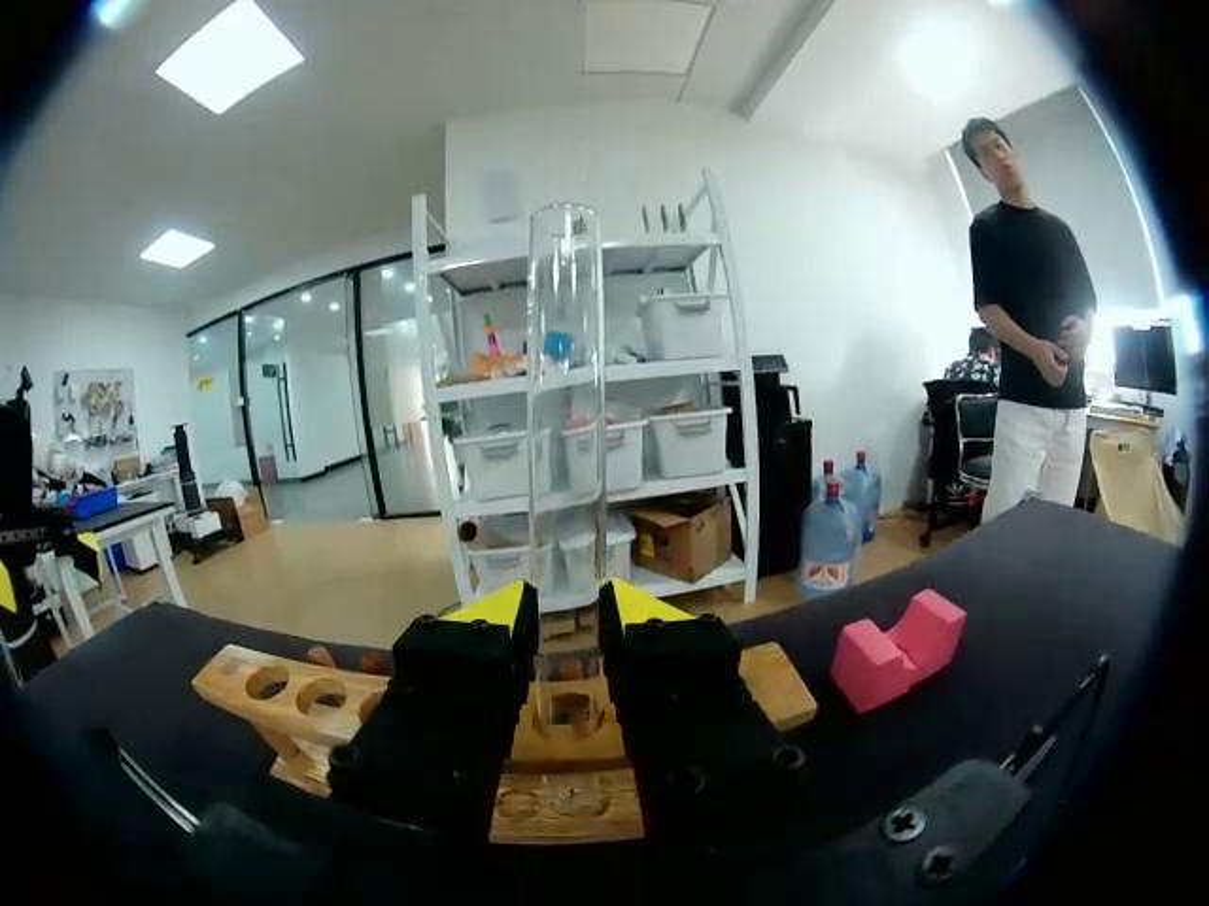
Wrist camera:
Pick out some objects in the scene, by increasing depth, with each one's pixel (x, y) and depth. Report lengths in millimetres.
1. white plastic bin: [577, 546], 100 mm
2. pink foam block: [868, 667], 140 mm
3. blue water jug: [830, 540], 1286 mm
4. white metal shelf: [467, 391], 1326 mm
5. white plastic bin: [677, 327], 1330 mm
6. white plastic bin: [495, 463], 1343 mm
7. white plastic bin: [686, 442], 1344 mm
8. white metal shelf: [465, 508], 1358 mm
9. white metal shelf: [499, 265], 1395 mm
10. brown cardboard box: [684, 538], 1396 mm
11. white plastic bin: [493, 569], 1422 mm
12. white metal shelf: [733, 570], 1474 mm
13. blue water jug: [864, 486], 1624 mm

